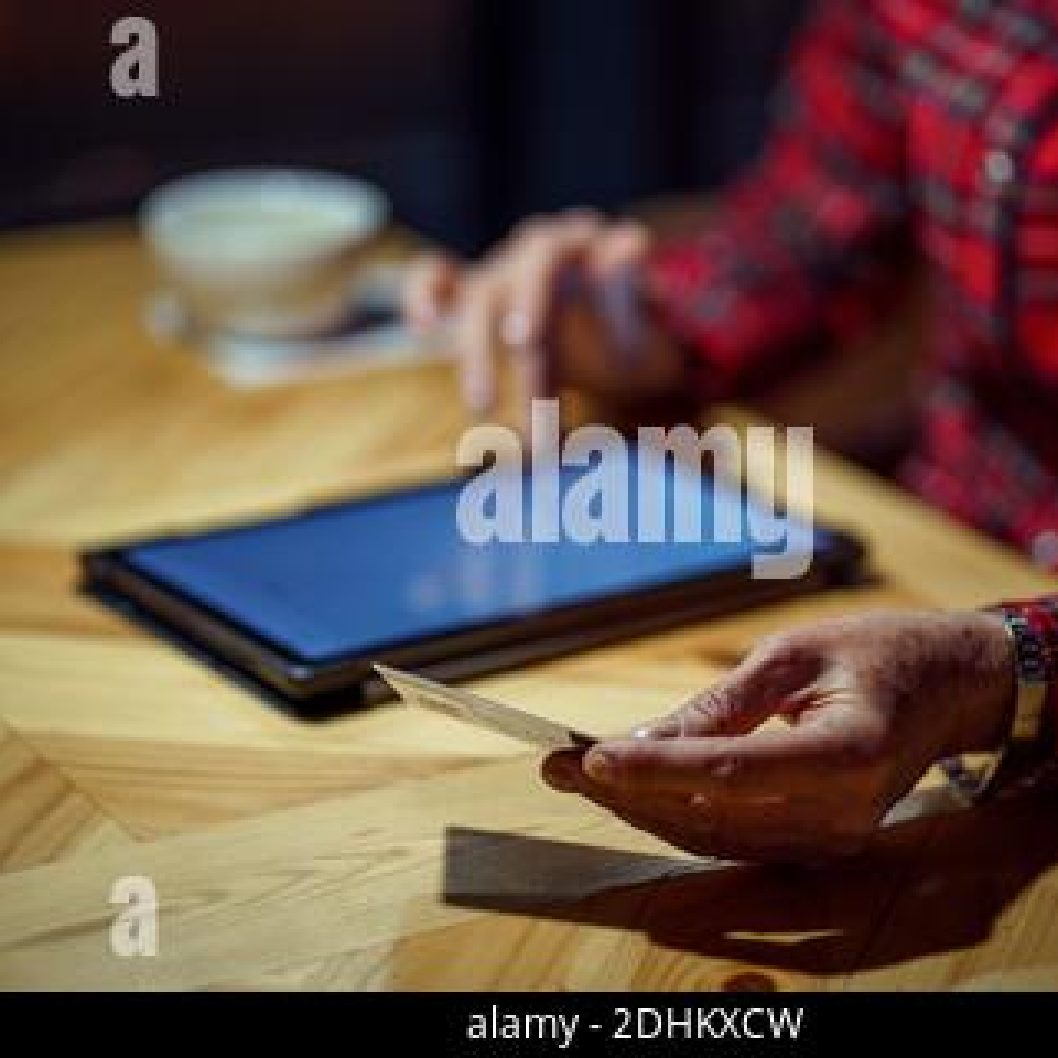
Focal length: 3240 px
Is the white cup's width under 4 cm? No
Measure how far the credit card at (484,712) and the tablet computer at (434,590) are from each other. 16.5 cm
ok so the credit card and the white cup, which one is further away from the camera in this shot The white cup
